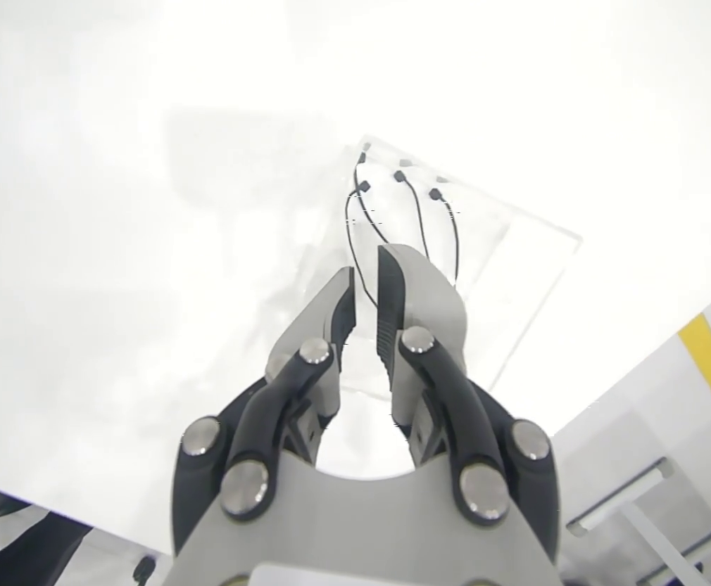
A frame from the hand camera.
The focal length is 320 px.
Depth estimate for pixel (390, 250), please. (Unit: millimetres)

118 mm

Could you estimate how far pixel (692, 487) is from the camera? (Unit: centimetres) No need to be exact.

137 cm

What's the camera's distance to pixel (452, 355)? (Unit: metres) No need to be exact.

0.09 m

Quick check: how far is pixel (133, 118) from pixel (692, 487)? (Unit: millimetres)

2174 mm

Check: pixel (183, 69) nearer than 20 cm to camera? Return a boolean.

true

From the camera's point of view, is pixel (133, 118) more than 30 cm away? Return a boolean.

false

